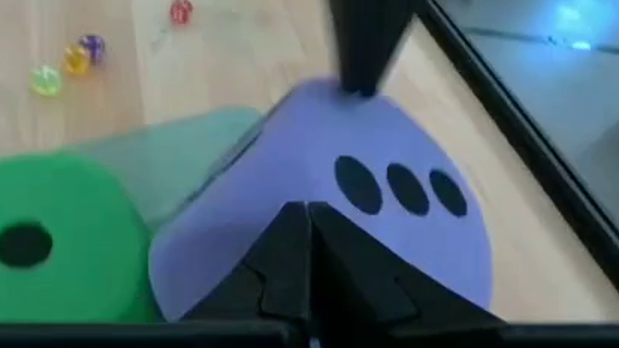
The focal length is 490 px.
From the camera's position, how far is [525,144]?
41.3 cm

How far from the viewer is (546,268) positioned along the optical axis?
1.124 feet

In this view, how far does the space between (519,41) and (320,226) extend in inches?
106.40

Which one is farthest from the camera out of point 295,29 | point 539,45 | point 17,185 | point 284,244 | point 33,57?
point 539,45

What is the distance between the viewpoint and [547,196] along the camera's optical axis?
395 millimetres

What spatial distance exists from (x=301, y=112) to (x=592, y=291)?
29.2cm

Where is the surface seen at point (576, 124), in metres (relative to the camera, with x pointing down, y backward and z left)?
(-0.214, -2.138, -1.117)

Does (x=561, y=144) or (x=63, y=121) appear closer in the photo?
(x=63, y=121)

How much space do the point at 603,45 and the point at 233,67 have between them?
3.03 m

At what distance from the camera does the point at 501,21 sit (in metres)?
2.57

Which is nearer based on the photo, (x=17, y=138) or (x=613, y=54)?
(x=17, y=138)

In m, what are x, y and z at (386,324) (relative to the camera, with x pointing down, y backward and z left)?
(0.018, -0.060, -0.009)

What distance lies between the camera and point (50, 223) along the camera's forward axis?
16.1cm

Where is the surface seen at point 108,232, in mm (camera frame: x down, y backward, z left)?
(21, -167, 72)

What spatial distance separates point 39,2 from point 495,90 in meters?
0.39

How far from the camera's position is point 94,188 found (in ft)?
0.57

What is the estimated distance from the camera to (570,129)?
2.10 m

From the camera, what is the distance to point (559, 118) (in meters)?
2.12

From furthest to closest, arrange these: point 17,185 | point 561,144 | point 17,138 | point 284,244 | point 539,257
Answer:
point 561,144 > point 539,257 > point 17,138 > point 17,185 > point 284,244

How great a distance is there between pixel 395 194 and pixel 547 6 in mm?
3243

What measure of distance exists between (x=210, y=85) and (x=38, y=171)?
186 millimetres

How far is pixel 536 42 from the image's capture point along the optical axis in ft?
8.33

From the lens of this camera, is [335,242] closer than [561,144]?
Yes
